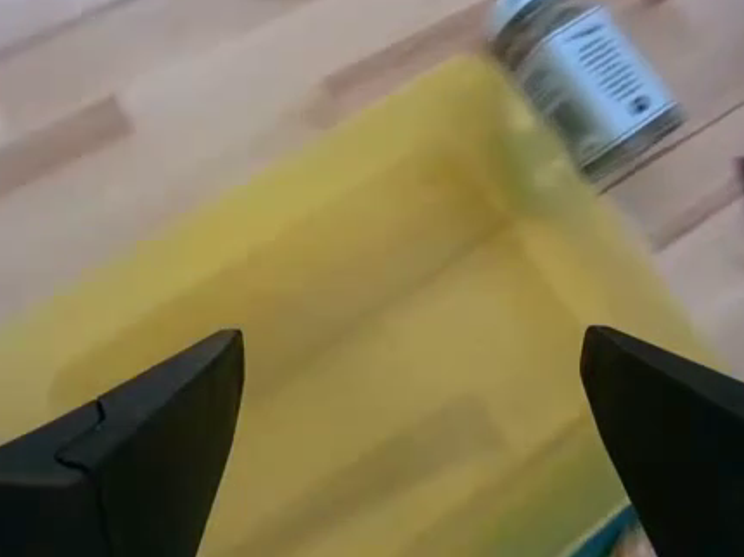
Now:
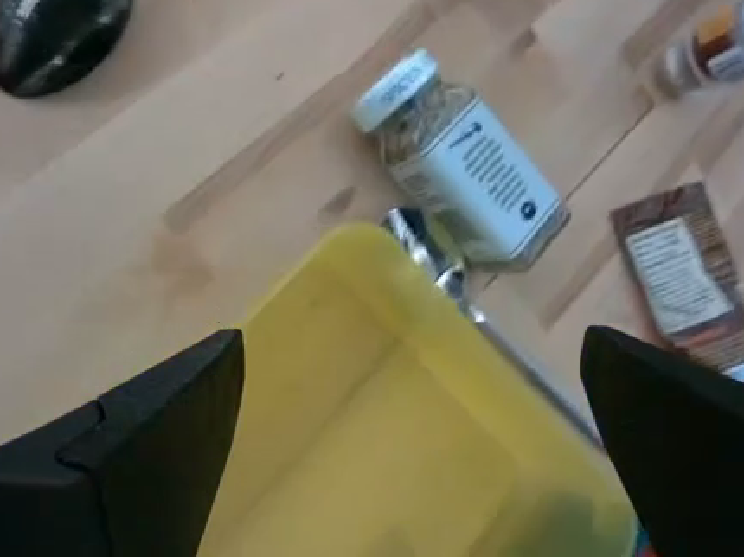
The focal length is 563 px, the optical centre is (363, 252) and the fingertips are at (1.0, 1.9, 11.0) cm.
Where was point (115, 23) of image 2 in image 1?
out of view
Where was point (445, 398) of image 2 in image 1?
[544, 289]
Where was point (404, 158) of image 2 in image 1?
[525, 56]
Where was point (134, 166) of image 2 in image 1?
[306, 45]
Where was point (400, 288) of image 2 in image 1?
[514, 149]
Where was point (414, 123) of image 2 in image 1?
[536, 23]
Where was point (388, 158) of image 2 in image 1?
[513, 62]
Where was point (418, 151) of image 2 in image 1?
[537, 44]
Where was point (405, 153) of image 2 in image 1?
[526, 50]
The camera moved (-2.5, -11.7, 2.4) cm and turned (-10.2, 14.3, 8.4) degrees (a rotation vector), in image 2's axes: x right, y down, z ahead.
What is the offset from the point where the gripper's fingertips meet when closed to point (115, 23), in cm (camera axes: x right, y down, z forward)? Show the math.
Match in image 1: out of view, so can't triangulate
Depth ≈ 22.9 cm
Right of the camera = (x - centre x) · depth / focal length = (115 - 363) · 22.9 / 563 = -10.1 cm
Down from the camera = (y - centre y) · depth / focal length = (23 - 252) · 22.9 / 563 = -9.3 cm
Offset = (right, down, depth) - fingertips = (-10.1, -9.3, 22.9) - (1.0, 1.9, 11.0) = (-11.1, -11.2, 11.9) cm
Would the fingertips close on that exact spot? no
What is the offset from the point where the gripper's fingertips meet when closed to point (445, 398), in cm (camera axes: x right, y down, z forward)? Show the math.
Match in image 1: (544, 289)
Lens distortion: small
With the camera's turn undone = (544, 289) rotated by (10.2, -14.3, -8.4) degrees = (395, 173)
Shift in y = 173 - 398 = -225 px
Pixels from centre = 173 - 252 = -79 px
Depth = (focal length · move down - pixels from centre · move ahead) / shift = (563 · (-11.7) - (-79) · 2.4) / (-225) = (-6587.1 - (-189.6)) / (-225) = -6397.5 / (-225) = 28.4 cm
Right of the camera = (x - centre x) · depth / focal length = (445 - 363) · 28.4 / 563 = 4.1 cm
Down from the camera = (y - centre y) · depth / focal length = (398 - 252) · 28.4 / 563 = 7.4 cm
Offset = (right, down, depth) - fingertips = (4.1, 7.4, 28.4) - (1.0, 1.9, 11.0) = (3.1, 5.5, 17.4) cm
Would the fingertips close on that exact spot? no
